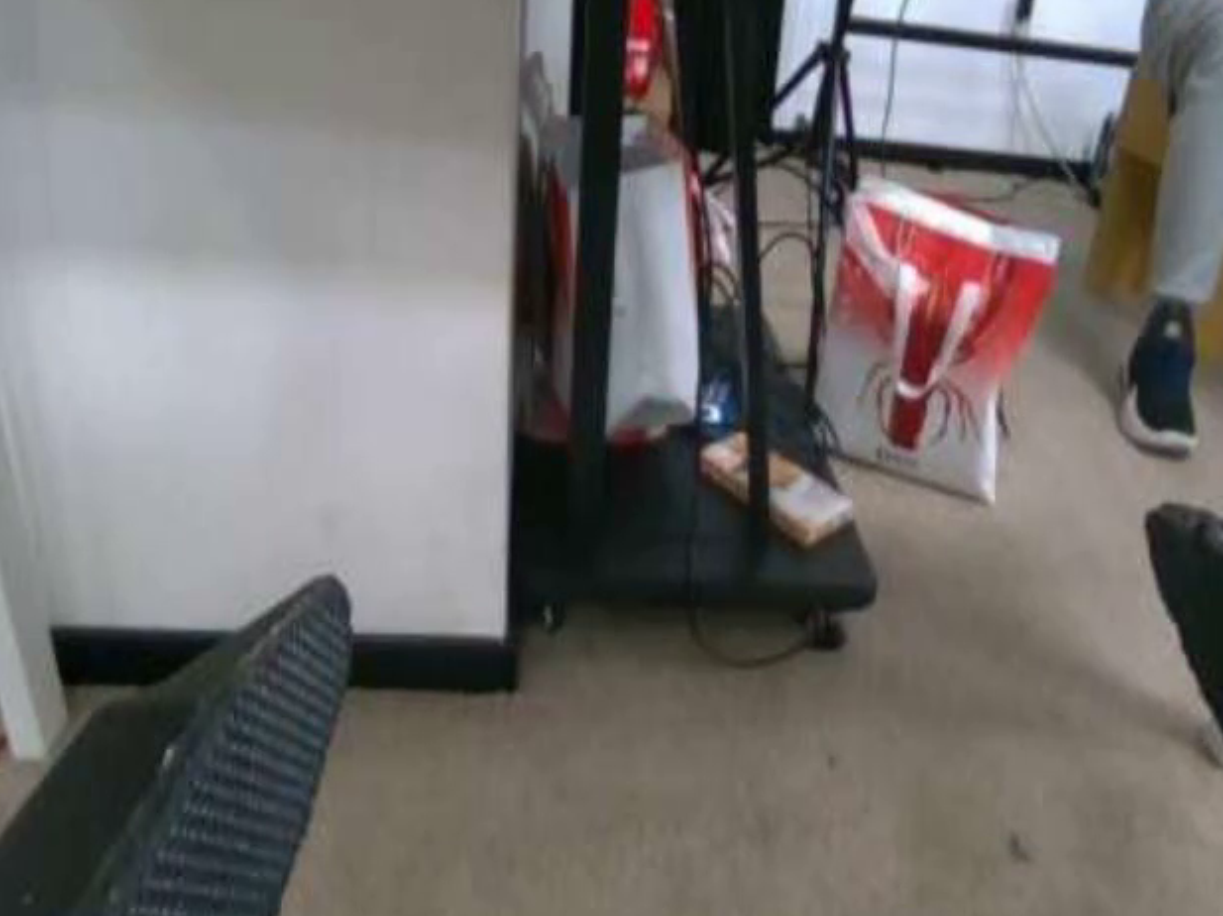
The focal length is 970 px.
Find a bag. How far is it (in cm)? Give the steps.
Position in the image: (942, 288)
Edges: (830, 311), (1011, 360)
Size in the image = √((1011 − 830)² + (360 − 311)²) = 188 px
True size ≈ 25.5 cm
Depth = focal length × true size ÷ size in the image = 970 × 25.5 ÷ 188 = 131.6 cm
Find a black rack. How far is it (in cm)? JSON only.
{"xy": [613, 522], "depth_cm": 111.5}
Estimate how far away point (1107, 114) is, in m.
2.911
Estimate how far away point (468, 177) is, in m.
0.810
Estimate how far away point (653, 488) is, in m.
1.173
